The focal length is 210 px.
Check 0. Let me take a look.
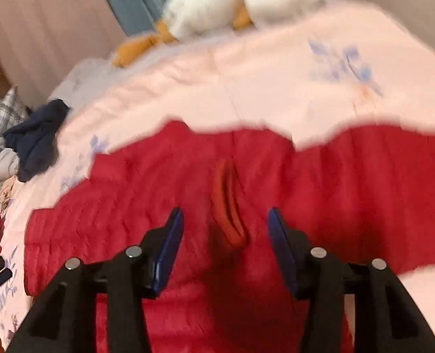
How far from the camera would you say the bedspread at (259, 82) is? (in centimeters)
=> 34.0
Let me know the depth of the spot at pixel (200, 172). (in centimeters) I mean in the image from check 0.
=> 22.4
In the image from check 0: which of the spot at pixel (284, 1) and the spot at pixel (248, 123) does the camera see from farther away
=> spot at pixel (284, 1)
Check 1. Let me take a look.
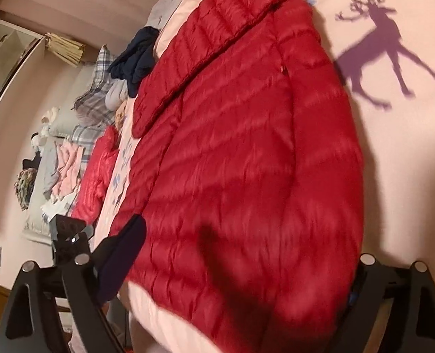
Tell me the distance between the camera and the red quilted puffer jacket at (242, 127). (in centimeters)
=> 15.1
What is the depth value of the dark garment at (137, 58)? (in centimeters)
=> 72.4
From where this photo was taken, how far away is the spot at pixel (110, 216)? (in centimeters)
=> 61.5
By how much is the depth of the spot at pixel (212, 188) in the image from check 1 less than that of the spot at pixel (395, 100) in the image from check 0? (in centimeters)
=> 5.2
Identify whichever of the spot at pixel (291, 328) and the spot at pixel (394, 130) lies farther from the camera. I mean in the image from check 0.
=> spot at pixel (394, 130)
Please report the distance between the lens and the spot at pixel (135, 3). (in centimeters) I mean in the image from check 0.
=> 78.2
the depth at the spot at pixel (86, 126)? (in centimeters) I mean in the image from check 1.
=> 109.7
